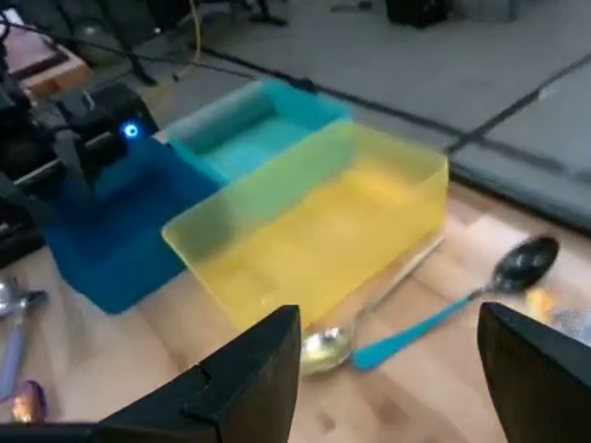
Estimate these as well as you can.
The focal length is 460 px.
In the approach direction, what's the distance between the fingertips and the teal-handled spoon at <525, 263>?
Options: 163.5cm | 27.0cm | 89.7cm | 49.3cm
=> 27.0cm
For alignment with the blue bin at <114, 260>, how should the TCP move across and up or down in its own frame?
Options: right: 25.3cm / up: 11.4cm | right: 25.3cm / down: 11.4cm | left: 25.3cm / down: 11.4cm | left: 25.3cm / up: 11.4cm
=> left: 25.3cm / down: 11.4cm
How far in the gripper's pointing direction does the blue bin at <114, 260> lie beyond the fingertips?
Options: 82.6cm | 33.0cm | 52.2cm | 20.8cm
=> 33.0cm
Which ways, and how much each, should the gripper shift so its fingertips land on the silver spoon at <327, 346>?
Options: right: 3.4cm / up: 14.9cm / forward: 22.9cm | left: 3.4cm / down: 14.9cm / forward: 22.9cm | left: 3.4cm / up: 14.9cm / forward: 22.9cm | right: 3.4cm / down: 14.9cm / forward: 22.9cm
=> left: 3.4cm / down: 14.9cm / forward: 22.9cm
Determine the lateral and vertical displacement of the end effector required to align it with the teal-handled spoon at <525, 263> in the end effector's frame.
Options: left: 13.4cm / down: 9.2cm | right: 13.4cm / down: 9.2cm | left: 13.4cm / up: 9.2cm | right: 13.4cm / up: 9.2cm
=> right: 13.4cm / down: 9.2cm
